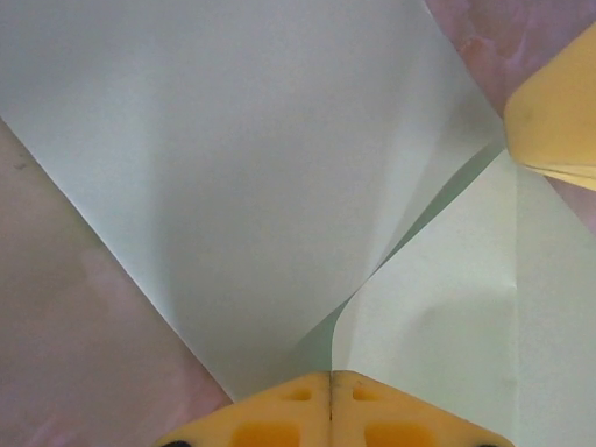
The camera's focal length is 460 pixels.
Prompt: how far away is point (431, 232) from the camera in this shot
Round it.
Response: The camera is 11 centimetres from point (431, 232).

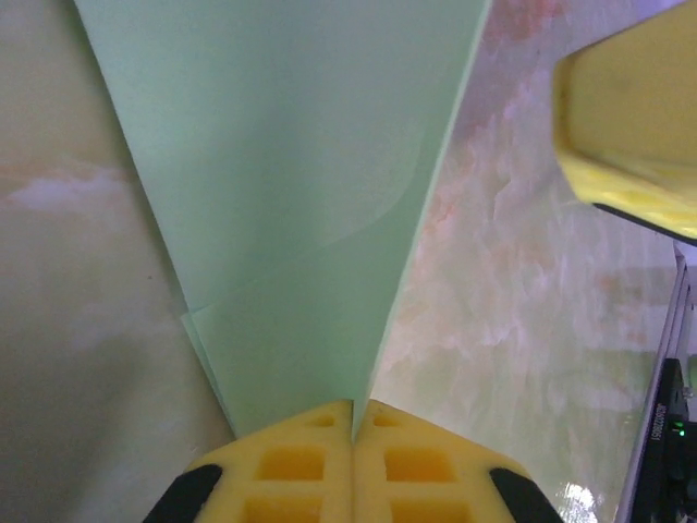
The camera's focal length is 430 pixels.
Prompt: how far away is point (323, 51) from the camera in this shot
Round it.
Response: The camera is 10 centimetres from point (323, 51).

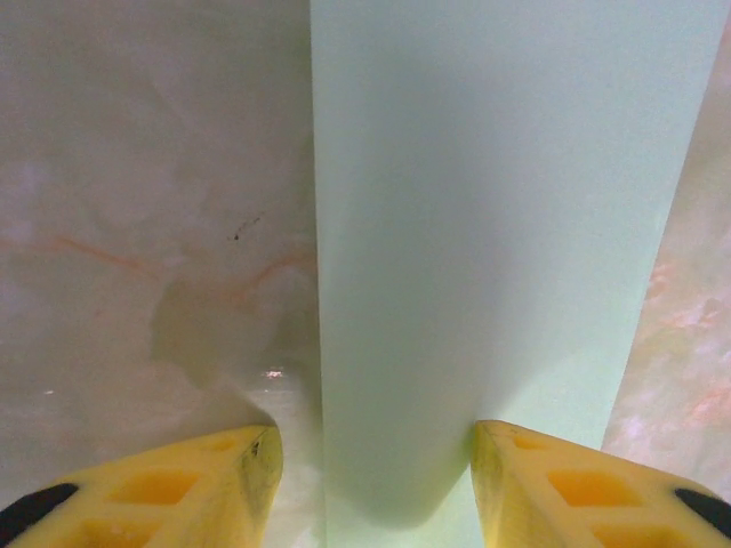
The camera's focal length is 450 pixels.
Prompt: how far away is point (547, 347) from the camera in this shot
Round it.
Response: The camera is 11 centimetres from point (547, 347).

